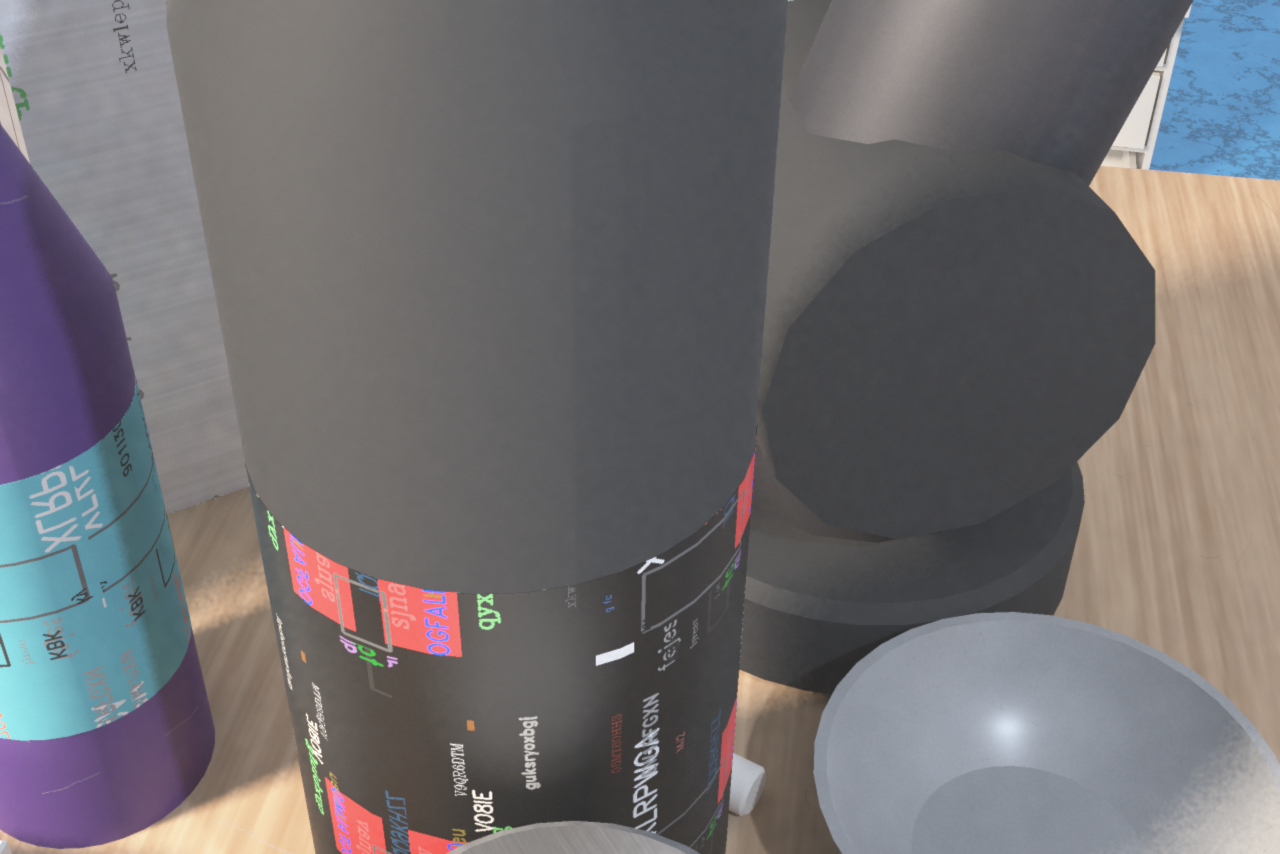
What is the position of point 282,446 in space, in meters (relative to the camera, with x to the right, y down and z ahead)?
(-0.054, 0.003, 0.239)

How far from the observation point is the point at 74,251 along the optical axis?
322 mm

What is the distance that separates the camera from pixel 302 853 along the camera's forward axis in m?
0.390

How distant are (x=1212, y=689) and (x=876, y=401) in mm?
112

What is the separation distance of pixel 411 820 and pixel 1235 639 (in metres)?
0.272

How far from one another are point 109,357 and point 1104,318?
22.7 cm

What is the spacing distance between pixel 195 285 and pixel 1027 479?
235mm

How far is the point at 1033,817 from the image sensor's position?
1.302 feet

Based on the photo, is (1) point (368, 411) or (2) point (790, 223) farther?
(2) point (790, 223)

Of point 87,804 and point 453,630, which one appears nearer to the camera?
point 453,630

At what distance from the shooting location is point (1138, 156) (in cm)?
201.2

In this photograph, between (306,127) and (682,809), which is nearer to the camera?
(306,127)

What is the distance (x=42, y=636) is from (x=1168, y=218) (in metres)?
0.467

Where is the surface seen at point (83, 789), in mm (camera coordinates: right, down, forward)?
(-132, 86, 378)

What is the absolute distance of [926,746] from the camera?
40.7cm

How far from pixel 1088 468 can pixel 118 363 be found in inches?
12.24

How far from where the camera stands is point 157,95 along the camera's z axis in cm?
41.3

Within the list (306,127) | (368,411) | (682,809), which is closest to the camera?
(306,127)

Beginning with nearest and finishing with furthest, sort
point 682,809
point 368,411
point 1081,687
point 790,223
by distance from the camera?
point 368,411 < point 682,809 < point 790,223 < point 1081,687

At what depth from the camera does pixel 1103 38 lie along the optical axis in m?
0.352

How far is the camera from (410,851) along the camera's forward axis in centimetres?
28.4

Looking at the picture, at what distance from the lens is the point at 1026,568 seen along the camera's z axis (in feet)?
1.392

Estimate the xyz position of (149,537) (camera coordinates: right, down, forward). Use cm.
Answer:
(-11.1, 2.5, 35.9)
